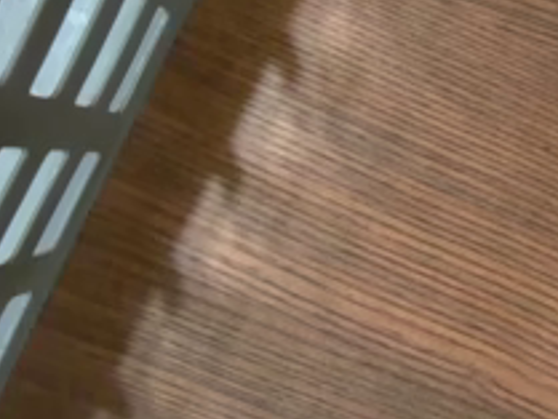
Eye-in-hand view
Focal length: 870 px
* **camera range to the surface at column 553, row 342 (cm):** 24.0
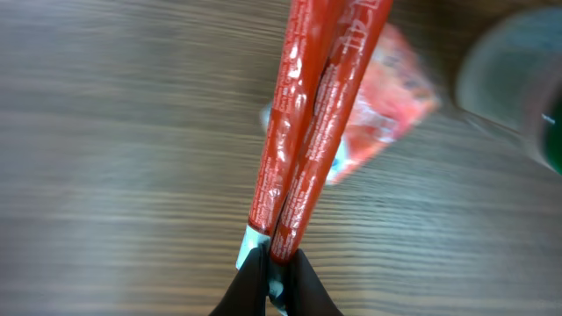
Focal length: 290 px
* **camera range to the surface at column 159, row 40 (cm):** 14.4
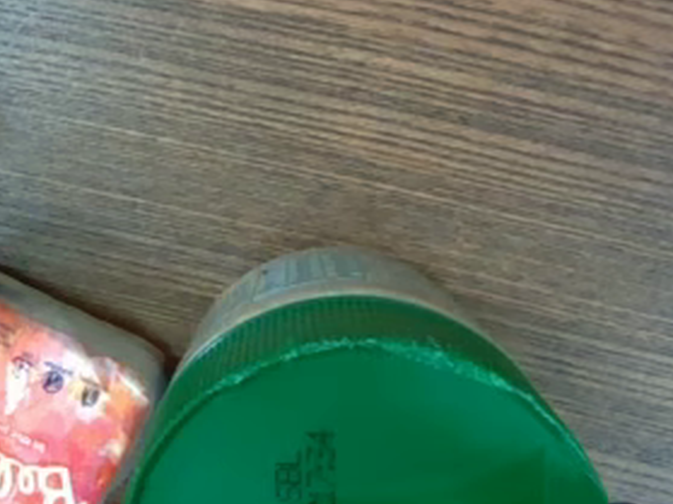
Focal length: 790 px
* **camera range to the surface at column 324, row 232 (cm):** 18.1
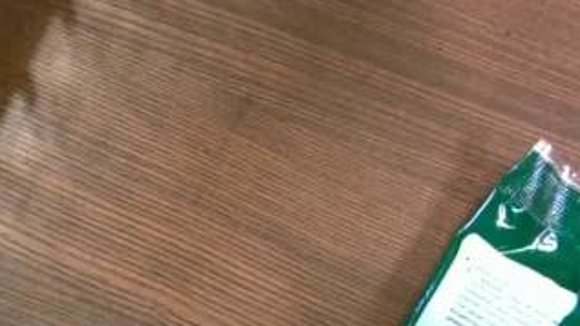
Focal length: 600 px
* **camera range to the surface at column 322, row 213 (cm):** 26.1
